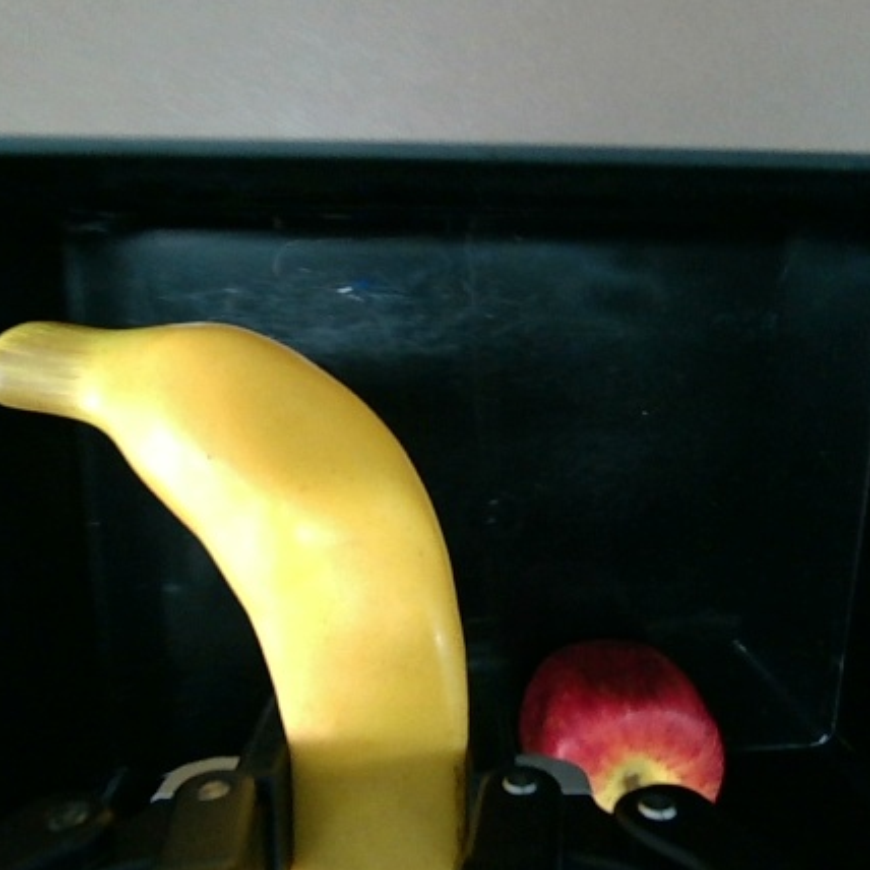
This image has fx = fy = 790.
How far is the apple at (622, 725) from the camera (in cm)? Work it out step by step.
Real size ~ 7.1 cm
Opposite edges: (519, 725), (716, 725)
Apparent size = 716 - 519 = 197 px
Depth = focal length * real size / apparent size = 790 * 7.1 / 197 = 28.5 cm
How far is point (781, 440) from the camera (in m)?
0.305
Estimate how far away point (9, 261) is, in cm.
23.7
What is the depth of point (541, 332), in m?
0.288
